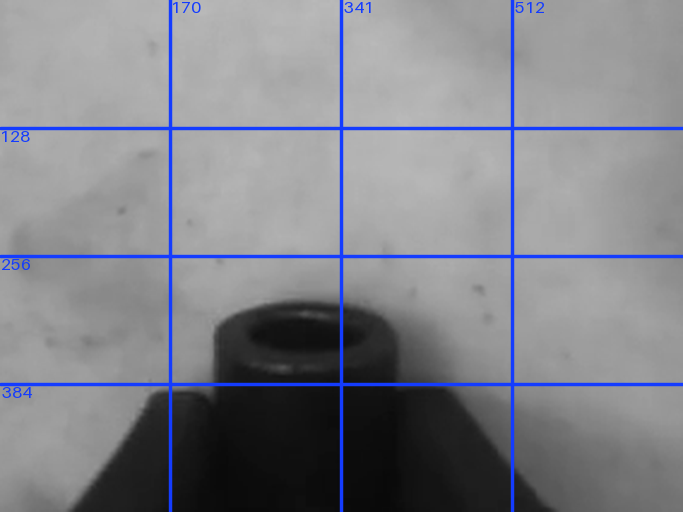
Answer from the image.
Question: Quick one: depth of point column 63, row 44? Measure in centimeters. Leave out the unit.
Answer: 12.0

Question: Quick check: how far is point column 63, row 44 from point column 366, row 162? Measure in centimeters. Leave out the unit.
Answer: 3.4

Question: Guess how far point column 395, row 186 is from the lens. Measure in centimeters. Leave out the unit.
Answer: 11.8

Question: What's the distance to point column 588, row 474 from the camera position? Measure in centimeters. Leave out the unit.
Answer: 12.2

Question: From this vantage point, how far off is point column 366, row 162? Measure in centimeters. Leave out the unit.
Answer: 11.7

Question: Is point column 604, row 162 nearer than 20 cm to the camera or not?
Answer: Yes.

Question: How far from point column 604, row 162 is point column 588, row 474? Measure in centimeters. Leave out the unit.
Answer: 3.2

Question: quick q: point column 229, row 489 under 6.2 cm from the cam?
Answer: No.

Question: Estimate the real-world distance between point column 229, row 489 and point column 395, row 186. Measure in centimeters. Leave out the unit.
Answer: 3.3

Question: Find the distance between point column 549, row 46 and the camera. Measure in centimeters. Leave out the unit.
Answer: 11.1

